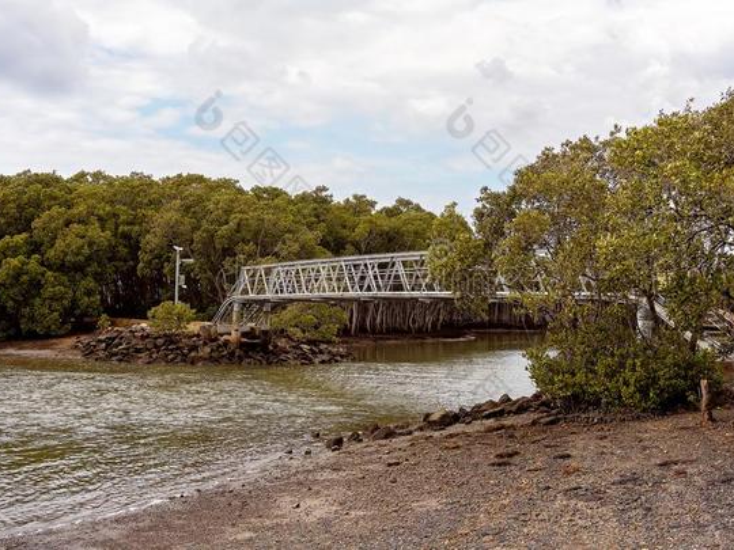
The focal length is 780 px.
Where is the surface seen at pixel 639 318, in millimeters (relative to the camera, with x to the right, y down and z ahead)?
(7333, 1171, 20881)

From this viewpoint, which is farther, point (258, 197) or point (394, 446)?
point (258, 197)

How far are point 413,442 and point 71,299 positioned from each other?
4552 centimetres

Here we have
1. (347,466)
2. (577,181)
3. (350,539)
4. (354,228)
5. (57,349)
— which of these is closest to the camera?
(350,539)

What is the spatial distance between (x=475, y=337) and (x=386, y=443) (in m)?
54.4

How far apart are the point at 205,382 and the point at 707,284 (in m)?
24.1

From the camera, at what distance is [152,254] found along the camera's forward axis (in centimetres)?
6309

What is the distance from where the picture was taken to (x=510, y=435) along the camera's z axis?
57.4 ft

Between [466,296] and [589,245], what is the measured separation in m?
4.34

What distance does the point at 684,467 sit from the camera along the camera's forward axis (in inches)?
480

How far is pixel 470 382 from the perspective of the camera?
113ft

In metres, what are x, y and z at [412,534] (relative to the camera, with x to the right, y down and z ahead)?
(0.60, 3.44, 10.33)

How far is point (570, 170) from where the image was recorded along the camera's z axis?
63.3 feet

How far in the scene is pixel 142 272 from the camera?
208 ft

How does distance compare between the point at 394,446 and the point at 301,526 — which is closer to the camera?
the point at 301,526

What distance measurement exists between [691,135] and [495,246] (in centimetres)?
678

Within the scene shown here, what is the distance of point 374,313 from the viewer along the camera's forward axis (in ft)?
240

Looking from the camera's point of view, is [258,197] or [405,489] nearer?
[405,489]

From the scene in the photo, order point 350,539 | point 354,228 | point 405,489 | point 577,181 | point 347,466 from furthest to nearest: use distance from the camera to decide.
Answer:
1. point 354,228
2. point 577,181
3. point 347,466
4. point 405,489
5. point 350,539

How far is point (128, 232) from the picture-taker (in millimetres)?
64997

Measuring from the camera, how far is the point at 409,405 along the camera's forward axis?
2652cm

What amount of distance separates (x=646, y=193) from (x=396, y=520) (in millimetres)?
7627

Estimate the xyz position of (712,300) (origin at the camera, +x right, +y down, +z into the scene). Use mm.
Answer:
(6818, 509, 15277)
